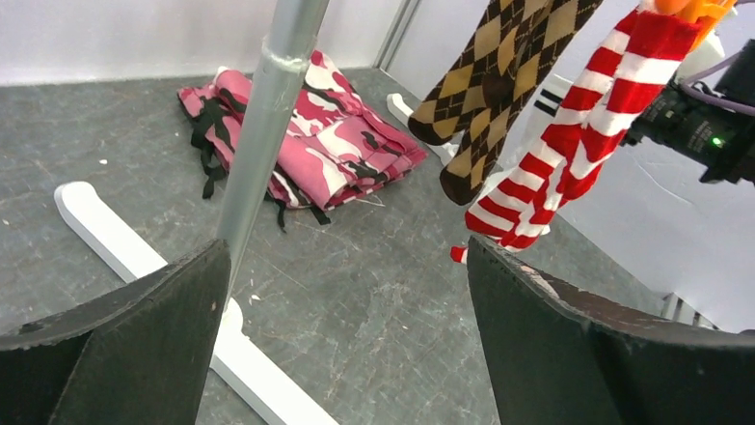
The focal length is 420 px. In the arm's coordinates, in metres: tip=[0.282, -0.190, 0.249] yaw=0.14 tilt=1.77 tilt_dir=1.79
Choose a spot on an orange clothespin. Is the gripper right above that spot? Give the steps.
Orange clothespin: at (711, 4)
Going straight down, the gripper lands: below the picture
Offset right in the picture ≈ 0.163 m
Offset up in the picture ≈ 0.127 m
Picture right, in the arm's axes = (cos(yaw), sin(yaw)) = (cos(0.14), sin(0.14)) = (0.990, 0.140)
Picture up, in the arm's axes = (-sin(yaw), cos(yaw)) = (-0.140, 0.990)
Move = offset right × picture right + offset up × picture up = 0.163 × (0.990, 0.140) + 0.127 × (-0.140, 0.990) = (0.144, 0.149) m
New position = tip + move = (0.282, -0.190) + (0.144, 0.149) = (0.426, -0.041) m
Distance to move = √(0.144² + 0.149²) = 0.207 m
Lined up (within 0.02 m)? 0.207 ≥ 0.02, so no
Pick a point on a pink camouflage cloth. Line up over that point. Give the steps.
Pink camouflage cloth: at (362, 159)
Going straight down, the gripper lands: below the picture
Offset right in the picture ≈ 0.090 m
Offset up in the picture ≈ 0.384 m
Picture right, in the arm's axes = (cos(yaw), sin(yaw)) = (cos(0.14), sin(0.14)) = (0.990, 0.140)
Picture up, in the arm's axes = (-sin(yaw), cos(yaw)) = (-0.140, 0.990)
Move = offset right × picture right + offset up × picture up = 0.090 × (0.990, 0.140) + 0.384 × (-0.140, 0.990) = (0.035, 0.393) m
New position = tip + move = (0.282, -0.190) + (0.035, 0.393) = (0.317, 0.203) m
Distance to move = √(0.035² + 0.393²) = 0.395 m
Already lined up (within 0.02 m)? 0.395 ≥ 0.02, so no
